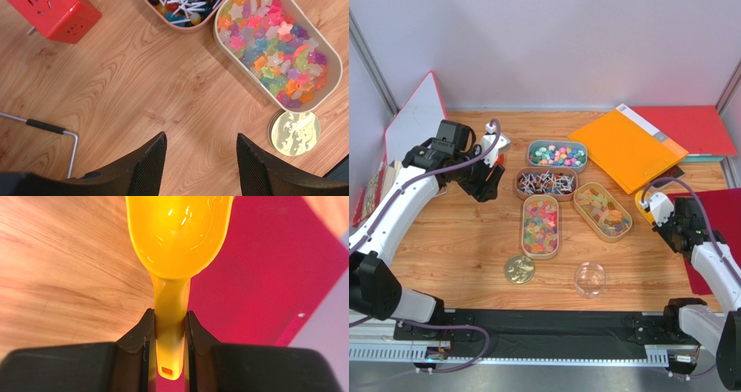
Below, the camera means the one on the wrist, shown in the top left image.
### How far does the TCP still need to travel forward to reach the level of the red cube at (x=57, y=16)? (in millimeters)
148

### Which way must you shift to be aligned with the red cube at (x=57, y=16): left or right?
left

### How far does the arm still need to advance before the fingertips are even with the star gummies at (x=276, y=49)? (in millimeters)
171

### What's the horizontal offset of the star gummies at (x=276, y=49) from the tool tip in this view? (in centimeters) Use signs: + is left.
-10.4

